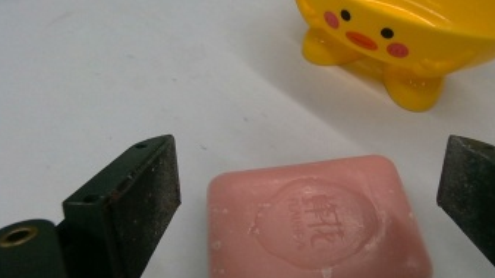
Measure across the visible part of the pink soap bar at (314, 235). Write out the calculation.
Real size ≈ 7.3 cm
Endpoints: (210, 249), (416, 223)
Size in pixels = √((416 - 210)² + (249 - 223)²) = 208 px
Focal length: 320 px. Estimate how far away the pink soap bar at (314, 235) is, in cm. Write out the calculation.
Depth = focal length · real size / size in pixels = 320 · 7.3 / 208 = 11.2 cm
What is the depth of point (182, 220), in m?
0.142
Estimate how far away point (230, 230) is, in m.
0.109
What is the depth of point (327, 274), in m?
0.103
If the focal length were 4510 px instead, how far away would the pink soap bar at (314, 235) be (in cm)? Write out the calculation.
Depth = focal length · real size / size in pixels = 4510 · 7.3 / 208 = 158.3 cm
